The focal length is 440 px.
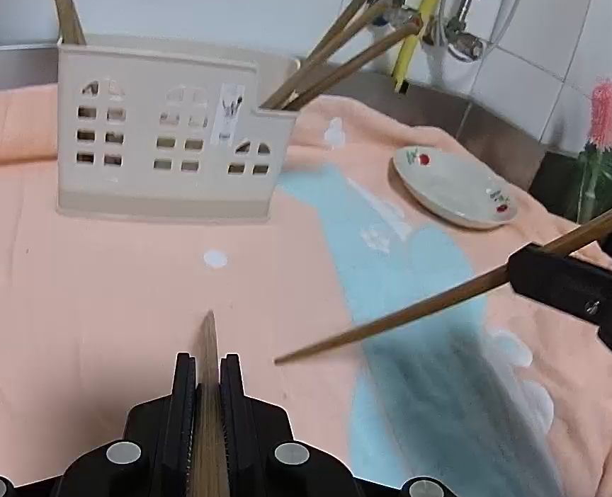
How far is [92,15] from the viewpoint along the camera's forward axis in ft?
1.170

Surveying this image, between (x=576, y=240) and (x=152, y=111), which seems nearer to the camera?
(x=576, y=240)

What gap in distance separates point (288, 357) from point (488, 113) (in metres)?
0.593

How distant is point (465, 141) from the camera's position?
2.379 feet

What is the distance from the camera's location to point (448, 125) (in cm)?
69.9

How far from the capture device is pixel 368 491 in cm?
7.5

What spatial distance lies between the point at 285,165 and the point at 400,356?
0.281m

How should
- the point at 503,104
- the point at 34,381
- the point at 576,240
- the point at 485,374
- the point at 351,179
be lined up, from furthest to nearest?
1. the point at 503,104
2. the point at 351,179
3. the point at 485,374
4. the point at 34,381
5. the point at 576,240

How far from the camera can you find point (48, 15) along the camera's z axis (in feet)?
1.088

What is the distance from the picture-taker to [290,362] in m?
0.278

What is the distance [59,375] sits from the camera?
209 millimetres

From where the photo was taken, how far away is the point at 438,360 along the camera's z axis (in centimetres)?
32.4

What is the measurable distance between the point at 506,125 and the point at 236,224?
51.4cm

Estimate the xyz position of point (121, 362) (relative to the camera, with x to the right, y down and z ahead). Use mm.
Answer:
(-106, 68, 233)

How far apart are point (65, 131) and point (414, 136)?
1.589 ft

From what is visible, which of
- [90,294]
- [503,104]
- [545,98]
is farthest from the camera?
[503,104]

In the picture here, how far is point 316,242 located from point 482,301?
17.8 centimetres

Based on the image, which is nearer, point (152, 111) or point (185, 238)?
point (152, 111)

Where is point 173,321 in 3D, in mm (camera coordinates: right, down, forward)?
(-85, 48, 273)

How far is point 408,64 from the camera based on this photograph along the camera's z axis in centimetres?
59.0

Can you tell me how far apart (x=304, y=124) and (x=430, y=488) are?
1.674 ft

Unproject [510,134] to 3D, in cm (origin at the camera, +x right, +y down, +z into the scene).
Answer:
(34.4, -18.3, 64.6)

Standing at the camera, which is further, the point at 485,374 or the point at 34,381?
the point at 485,374
